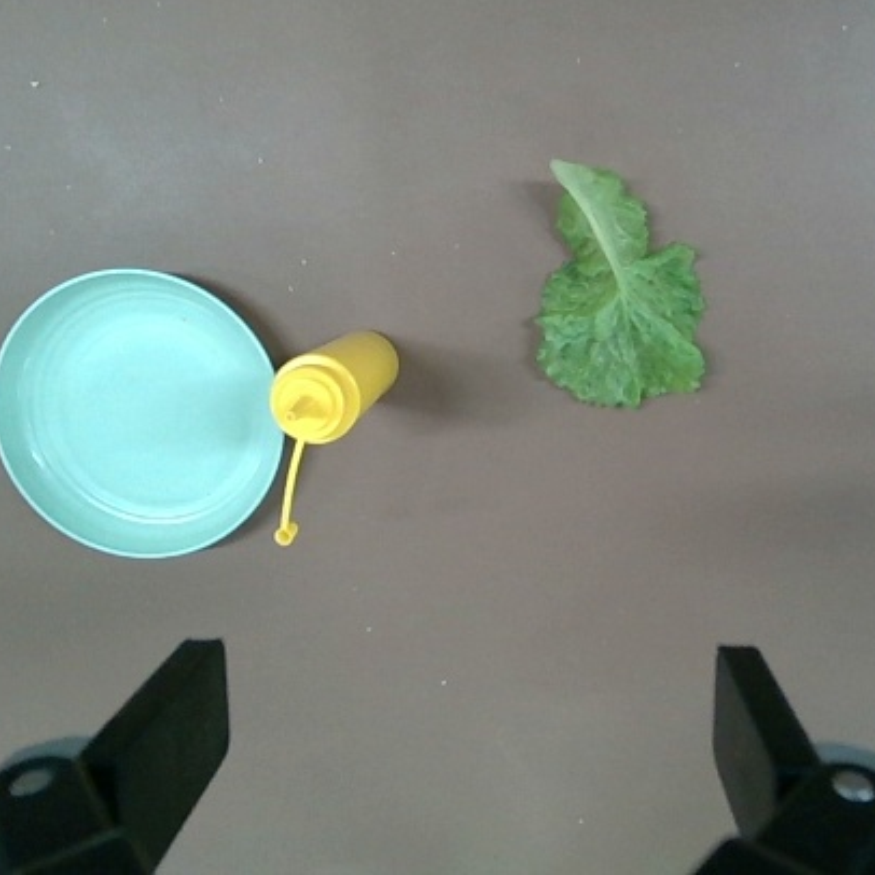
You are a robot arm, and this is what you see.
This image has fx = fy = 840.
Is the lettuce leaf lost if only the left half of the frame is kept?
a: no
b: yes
b
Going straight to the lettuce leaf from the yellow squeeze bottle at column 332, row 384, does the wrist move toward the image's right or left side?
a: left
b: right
b
